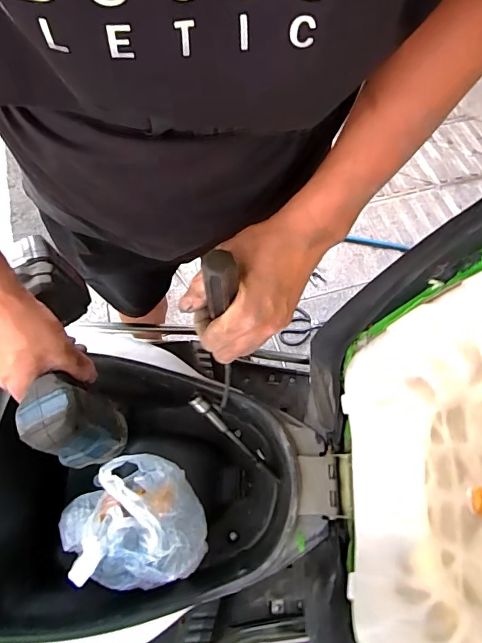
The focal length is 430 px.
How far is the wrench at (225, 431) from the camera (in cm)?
64.7
